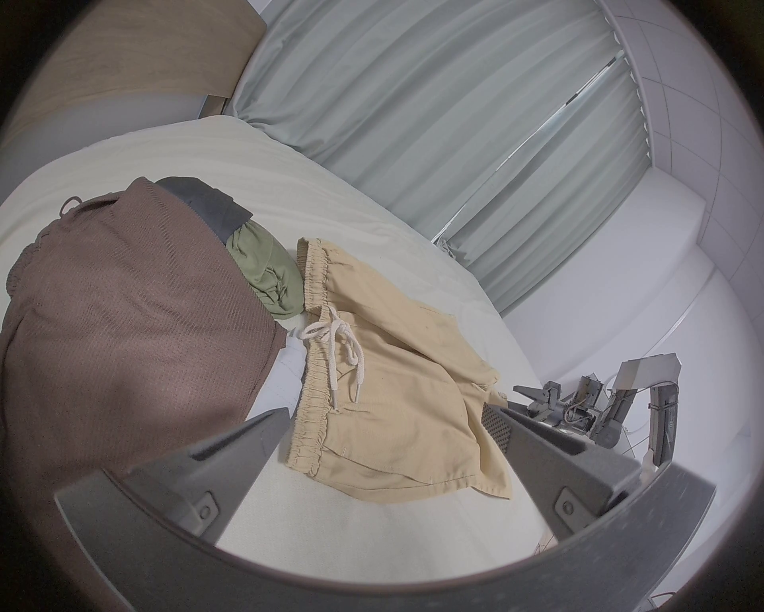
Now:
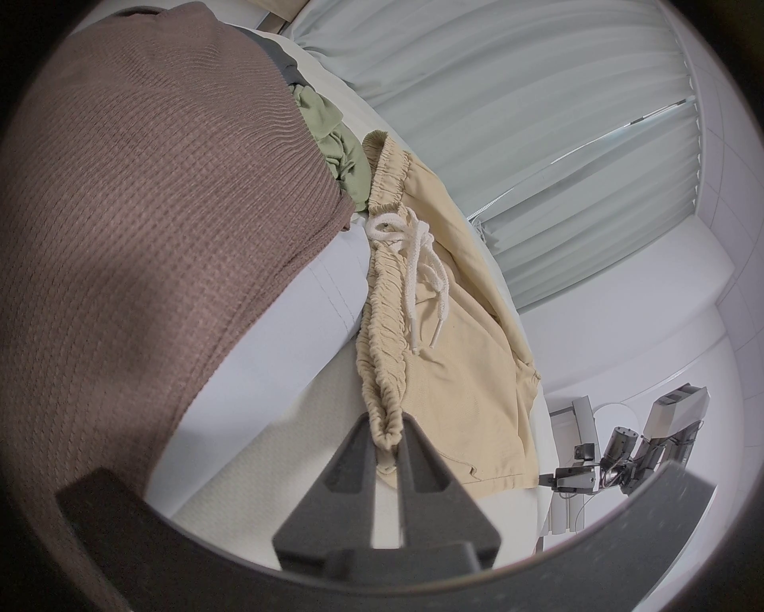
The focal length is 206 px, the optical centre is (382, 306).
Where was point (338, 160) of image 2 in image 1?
[275, 287]
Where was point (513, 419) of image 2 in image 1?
[465, 431]
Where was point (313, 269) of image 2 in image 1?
[266, 384]
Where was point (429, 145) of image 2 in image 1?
[379, 186]
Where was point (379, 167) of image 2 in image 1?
[306, 277]
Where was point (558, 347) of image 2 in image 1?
[553, 334]
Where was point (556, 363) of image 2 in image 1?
[556, 350]
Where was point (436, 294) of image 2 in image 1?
[354, 366]
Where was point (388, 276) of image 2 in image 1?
[315, 368]
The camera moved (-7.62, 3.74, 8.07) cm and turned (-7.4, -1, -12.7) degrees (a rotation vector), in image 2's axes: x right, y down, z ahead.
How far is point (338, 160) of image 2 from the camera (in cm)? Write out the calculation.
Same point in image 1: (275, 287)
Lens distortion: too large to triangulate
Estimated depth ≈ 14.2 cm
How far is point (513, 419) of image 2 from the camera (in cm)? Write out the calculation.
Same point in image 1: (465, 431)
Lens distortion: too large to triangulate
Estimated depth ≈ 21.9 cm
